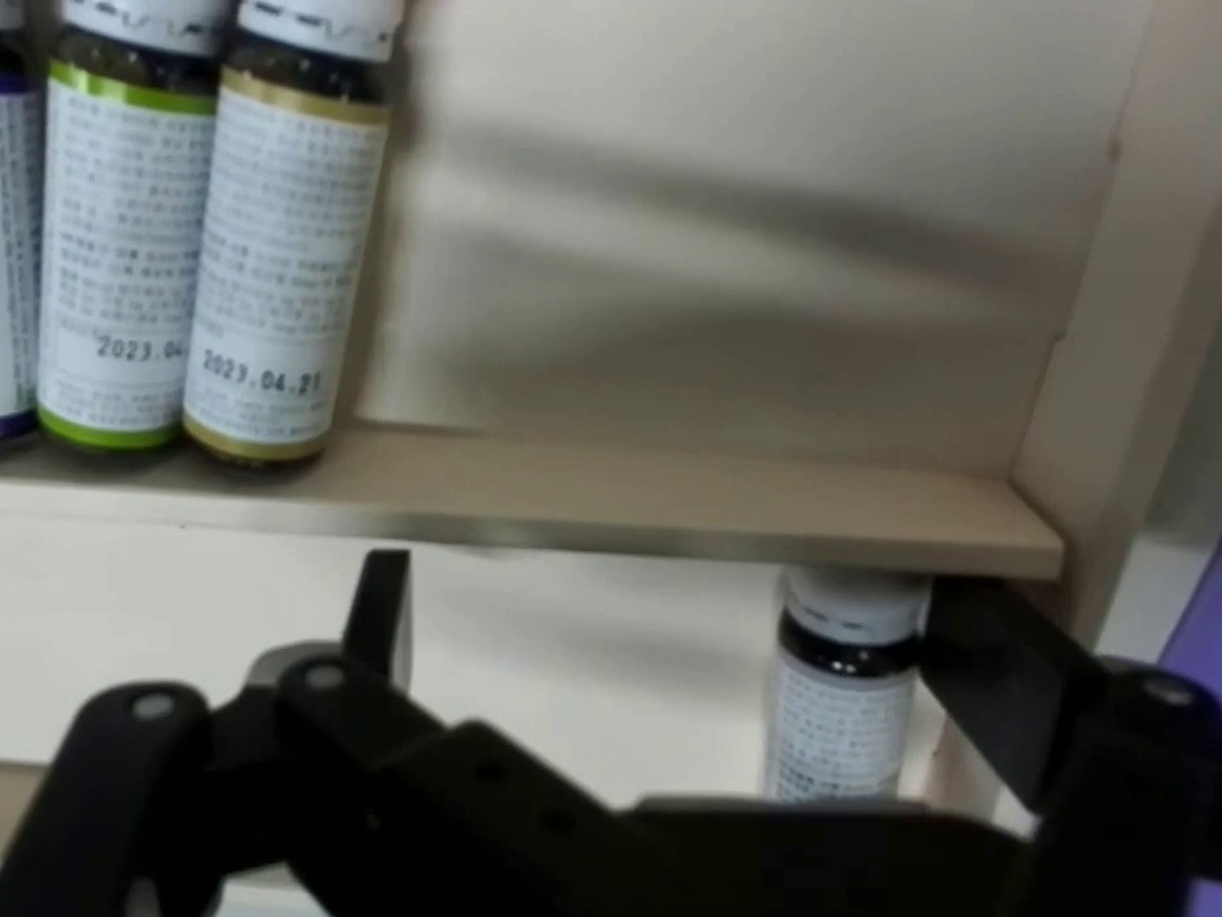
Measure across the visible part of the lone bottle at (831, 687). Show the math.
Actual span ~ 2.5 cm
Edge pixels: (770, 681), (912, 695)
Apparent span = sqrt((912 - 770)**2 + (695 - 681)**2) = 143 px
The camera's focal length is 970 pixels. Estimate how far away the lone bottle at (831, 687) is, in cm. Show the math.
Depth = focal length * actual span / apparent span = 970 * 2.5 / 143 = 17.0 cm
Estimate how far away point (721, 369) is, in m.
0.167
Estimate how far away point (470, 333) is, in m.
0.168
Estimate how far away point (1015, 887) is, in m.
0.076
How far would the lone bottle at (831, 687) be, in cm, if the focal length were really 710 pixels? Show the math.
Depth = focal length * actual span / apparent span = 710 * 2.5 / 143 = 12.4 cm
